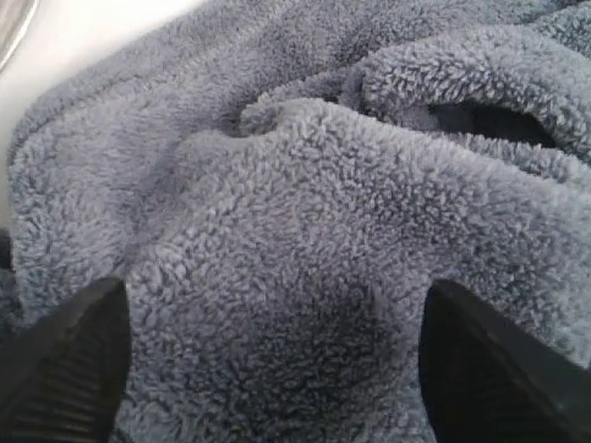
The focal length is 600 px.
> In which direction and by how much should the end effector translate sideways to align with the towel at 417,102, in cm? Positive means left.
-4.3
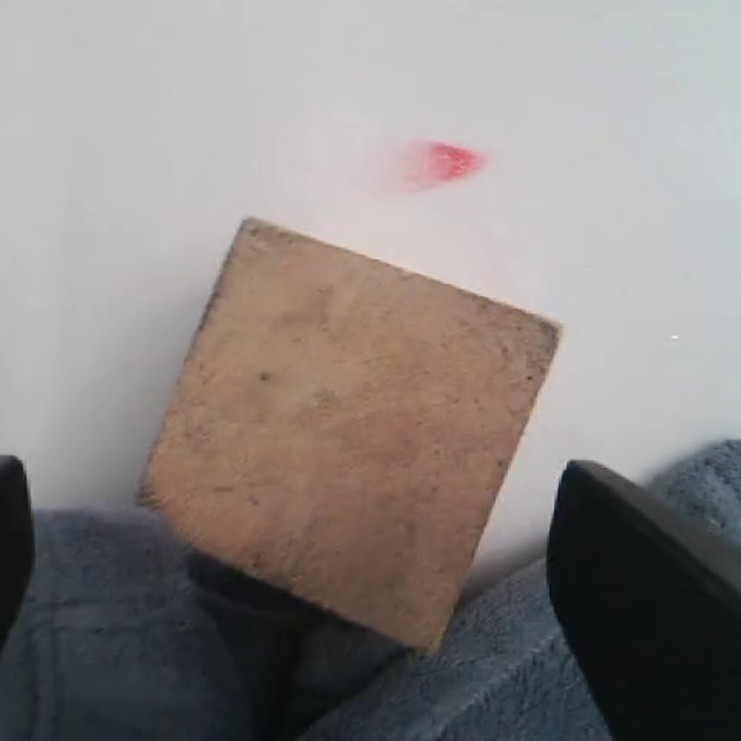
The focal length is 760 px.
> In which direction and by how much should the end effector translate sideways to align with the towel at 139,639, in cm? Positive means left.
3.2
